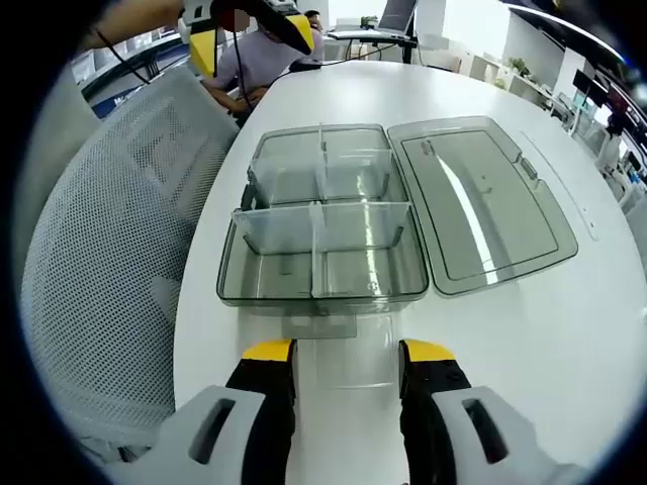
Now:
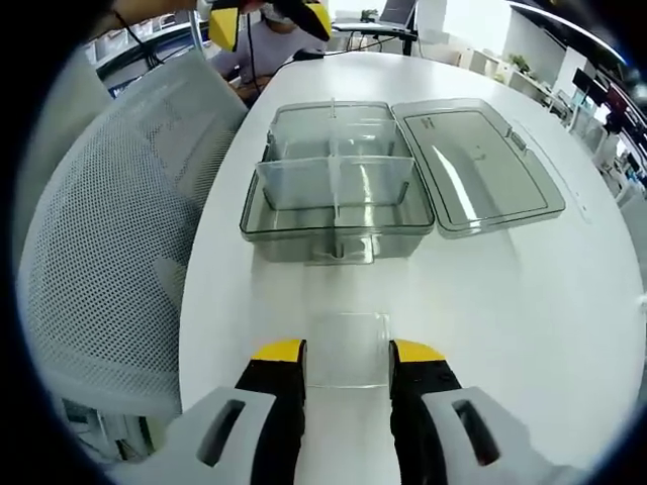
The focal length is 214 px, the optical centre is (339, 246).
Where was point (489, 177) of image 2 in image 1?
[496, 215]
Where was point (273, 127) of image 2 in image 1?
[254, 162]
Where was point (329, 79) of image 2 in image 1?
[325, 94]
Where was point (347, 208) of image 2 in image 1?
[336, 253]
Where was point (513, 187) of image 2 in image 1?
[522, 227]
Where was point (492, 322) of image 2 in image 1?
[489, 371]
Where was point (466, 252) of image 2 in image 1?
[466, 297]
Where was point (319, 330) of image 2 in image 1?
[306, 385]
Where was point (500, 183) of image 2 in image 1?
[508, 222]
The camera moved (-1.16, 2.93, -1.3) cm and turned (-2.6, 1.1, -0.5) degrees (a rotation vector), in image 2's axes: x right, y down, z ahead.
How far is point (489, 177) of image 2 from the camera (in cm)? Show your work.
In image 1: (496, 215)
Lens distortion: too large to triangulate
Estimated depth ≈ 13.3 cm
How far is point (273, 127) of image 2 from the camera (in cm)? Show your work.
In image 1: (254, 162)
Lens distortion: too large to triangulate
Estimated depth ≈ 15.6 cm
